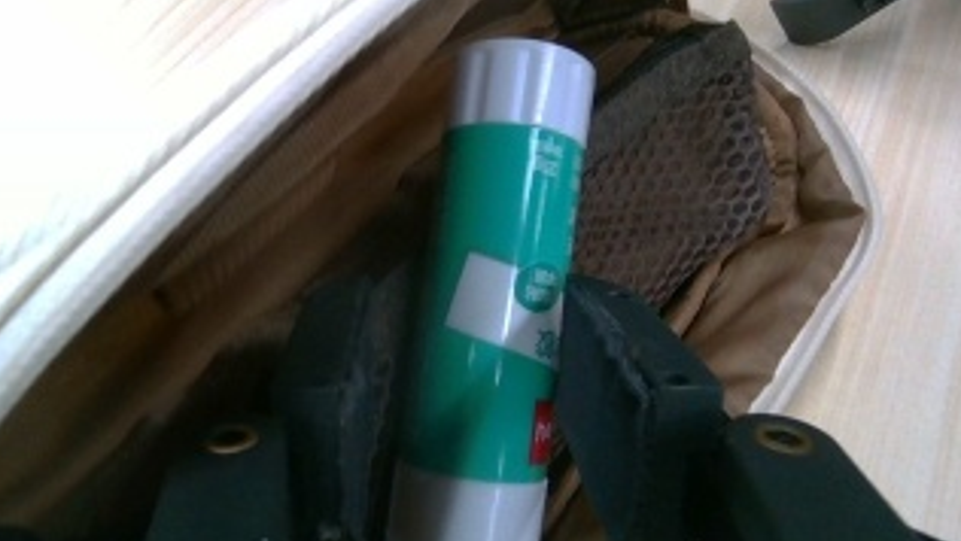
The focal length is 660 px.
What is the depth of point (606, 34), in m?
0.170
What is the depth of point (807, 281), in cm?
14.1
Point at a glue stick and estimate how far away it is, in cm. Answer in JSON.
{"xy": [466, 515], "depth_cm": 9.4}
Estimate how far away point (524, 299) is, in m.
0.098
